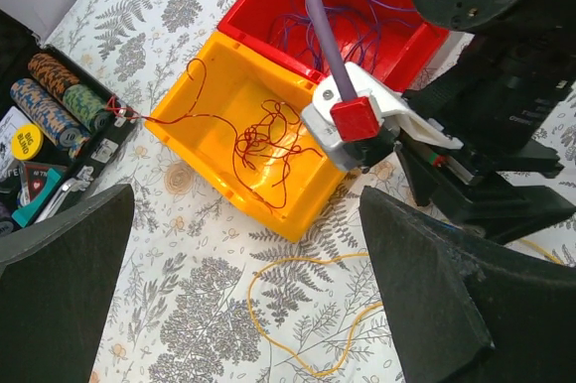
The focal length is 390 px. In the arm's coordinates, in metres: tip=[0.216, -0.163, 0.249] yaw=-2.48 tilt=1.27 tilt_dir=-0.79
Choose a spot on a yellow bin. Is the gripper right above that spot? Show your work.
Yellow bin: at (241, 79)
Spot straight below the gripper: (341, 254)
Offset right in the picture ≈ -0.094 m
Offset up in the picture ≈ 0.192 m
Picture right, in the arm's axes = (cos(yaw), sin(yaw)) = (cos(-2.48), sin(-2.48)) = (-0.789, -0.614)
Picture up, in the arm's axes = (-sin(yaw), cos(yaw)) = (0.614, -0.789)
Move = offset right × picture right + offset up × picture up = -0.094 × (-0.789, -0.614) + 0.192 × (0.614, -0.789) = (0.192, -0.094) m
Goal = tip + move = (0.216, -0.163) + (0.192, -0.094) = (0.408, -0.257) m
Length of the move = √(0.192² + (-0.094)²) = 0.214 m
Lined up (within 0.02 m)? 0.214 ≥ 0.02, so no
